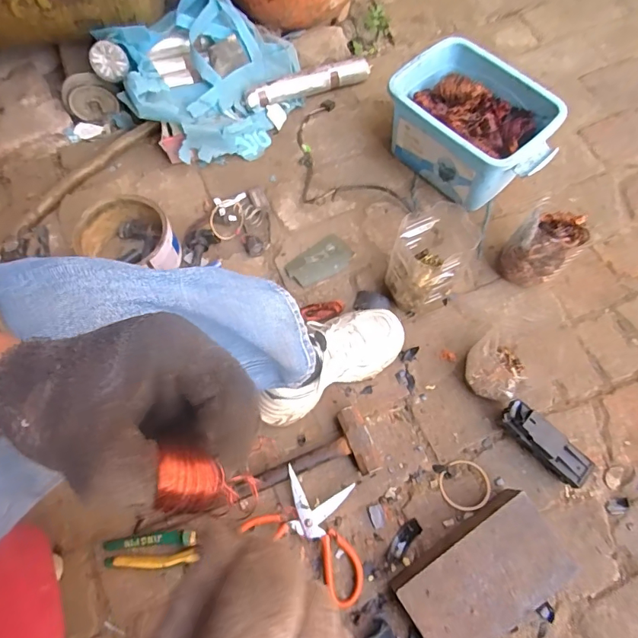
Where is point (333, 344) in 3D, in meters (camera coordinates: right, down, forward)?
(0.020, 0.037, 0.653)

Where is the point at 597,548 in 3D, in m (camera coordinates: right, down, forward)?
(0.391, 0.322, 0.637)

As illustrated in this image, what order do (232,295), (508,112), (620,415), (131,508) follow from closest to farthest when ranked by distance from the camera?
1. (131,508)
2. (232,295)
3. (620,415)
4. (508,112)

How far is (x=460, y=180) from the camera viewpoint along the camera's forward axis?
2.577 feet

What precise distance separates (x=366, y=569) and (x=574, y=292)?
559 millimetres

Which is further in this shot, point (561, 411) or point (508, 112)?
point (508, 112)

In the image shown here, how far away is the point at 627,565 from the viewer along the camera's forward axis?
62.5 centimetres

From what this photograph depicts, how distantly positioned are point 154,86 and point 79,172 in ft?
0.726

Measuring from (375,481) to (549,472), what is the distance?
0.848ft

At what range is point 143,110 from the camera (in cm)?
80.3

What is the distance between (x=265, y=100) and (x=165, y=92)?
0.627ft

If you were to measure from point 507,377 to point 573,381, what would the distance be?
0.376 ft

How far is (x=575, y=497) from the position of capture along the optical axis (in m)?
0.665

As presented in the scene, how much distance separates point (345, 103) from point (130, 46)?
41.5 cm

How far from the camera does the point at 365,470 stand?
661 millimetres

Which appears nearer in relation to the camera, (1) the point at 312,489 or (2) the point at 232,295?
(2) the point at 232,295

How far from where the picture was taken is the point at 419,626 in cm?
56.6

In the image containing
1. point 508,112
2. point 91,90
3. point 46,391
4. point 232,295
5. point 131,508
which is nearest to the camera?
point 131,508

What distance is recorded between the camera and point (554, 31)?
0.994m

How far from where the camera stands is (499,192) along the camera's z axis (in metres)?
0.829

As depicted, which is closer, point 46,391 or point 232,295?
point 46,391

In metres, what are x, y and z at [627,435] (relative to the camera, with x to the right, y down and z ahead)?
(0.466, 0.176, 0.684)

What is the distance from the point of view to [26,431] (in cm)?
18.0
